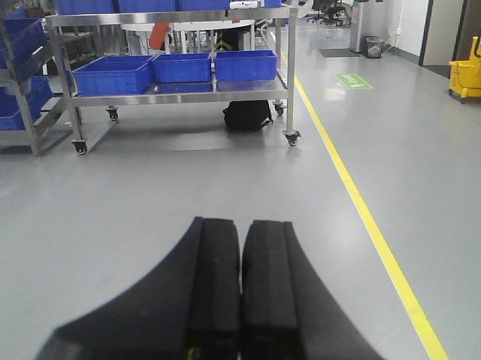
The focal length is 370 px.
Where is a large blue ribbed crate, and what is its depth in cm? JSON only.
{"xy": [113, 75], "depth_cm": 232.8}
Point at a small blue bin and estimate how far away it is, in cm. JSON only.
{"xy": [174, 67], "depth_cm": 264.6}
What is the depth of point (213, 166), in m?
2.244
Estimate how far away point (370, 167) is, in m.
2.186
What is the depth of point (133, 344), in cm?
6.4
